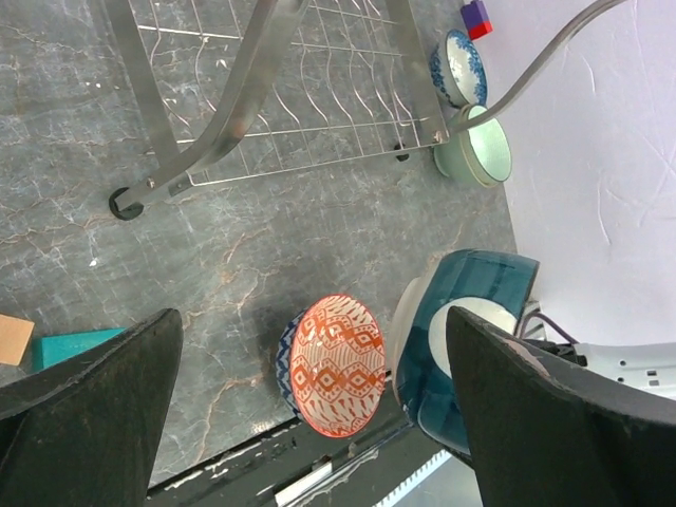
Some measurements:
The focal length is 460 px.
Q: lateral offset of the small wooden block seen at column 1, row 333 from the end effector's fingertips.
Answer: Left by 6.7 inches
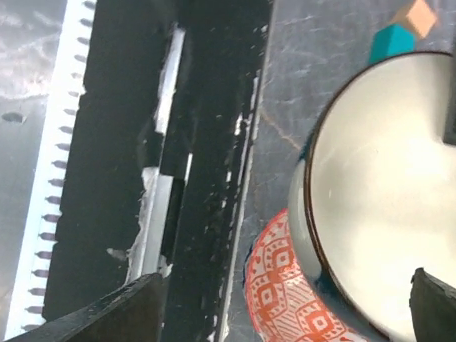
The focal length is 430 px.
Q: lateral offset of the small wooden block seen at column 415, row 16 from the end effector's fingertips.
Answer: Right by 4.1 inches
